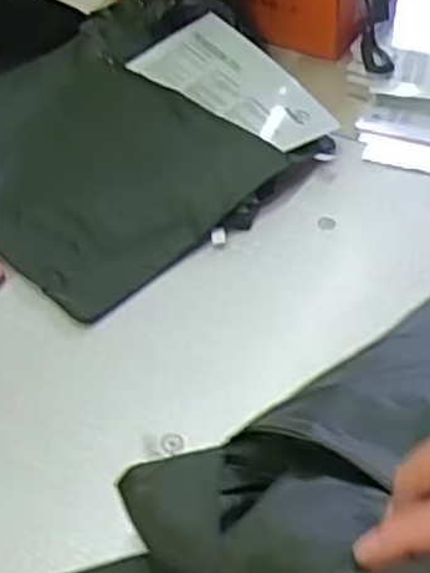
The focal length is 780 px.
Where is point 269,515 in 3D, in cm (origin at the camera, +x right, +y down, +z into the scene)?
(2.5, 10.4, 34.9)

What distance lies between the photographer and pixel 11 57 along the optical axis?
2.767 ft

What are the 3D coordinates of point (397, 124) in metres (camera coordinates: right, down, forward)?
(0.167, -0.147, 0.729)

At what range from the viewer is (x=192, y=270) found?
0.608 meters

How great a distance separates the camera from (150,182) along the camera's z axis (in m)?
0.668

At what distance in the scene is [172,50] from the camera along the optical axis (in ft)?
2.529

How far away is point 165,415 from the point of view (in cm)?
52.5

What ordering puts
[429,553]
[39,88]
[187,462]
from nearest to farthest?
[429,553]
[187,462]
[39,88]

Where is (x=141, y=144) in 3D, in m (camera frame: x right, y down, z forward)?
(-0.064, -0.122, 0.694)

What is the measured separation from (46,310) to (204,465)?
21.4cm

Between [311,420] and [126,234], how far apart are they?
289 millimetres

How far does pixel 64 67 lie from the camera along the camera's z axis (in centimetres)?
79.7

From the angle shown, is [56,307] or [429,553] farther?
[56,307]

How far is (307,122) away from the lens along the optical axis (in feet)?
2.282

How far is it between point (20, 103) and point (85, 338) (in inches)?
11.96

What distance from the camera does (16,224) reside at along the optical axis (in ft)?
2.140

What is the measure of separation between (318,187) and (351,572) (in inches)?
16.94

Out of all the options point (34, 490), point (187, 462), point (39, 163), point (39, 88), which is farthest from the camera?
point (39, 88)

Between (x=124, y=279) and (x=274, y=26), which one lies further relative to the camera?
(x=274, y=26)

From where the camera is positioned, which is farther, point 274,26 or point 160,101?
point 274,26

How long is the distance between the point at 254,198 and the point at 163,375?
7.16 inches

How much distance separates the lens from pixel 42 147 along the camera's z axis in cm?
71.2

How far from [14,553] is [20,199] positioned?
0.315m
